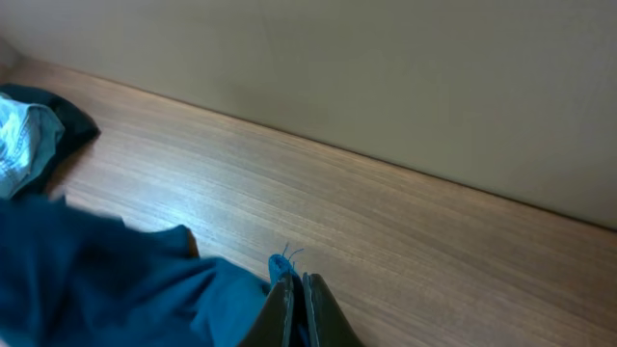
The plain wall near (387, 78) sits 35cm from the camera.
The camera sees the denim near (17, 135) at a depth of 55cm.
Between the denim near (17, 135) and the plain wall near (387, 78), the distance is 64cm.
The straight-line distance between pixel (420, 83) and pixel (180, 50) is 35cm.
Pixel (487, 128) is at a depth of 36cm.
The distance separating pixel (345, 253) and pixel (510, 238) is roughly 24cm.
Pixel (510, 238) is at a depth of 45cm.
